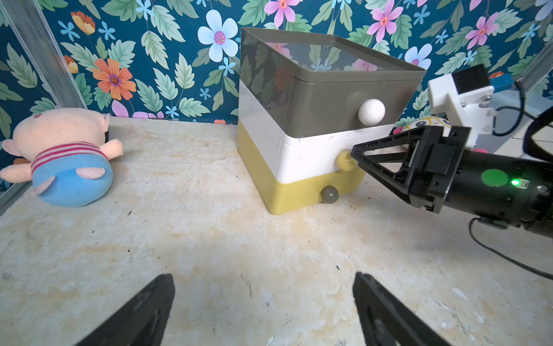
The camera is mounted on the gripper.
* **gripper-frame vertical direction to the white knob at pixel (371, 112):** Up
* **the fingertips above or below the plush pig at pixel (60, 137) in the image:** Below
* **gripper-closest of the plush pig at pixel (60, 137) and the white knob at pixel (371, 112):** The white knob
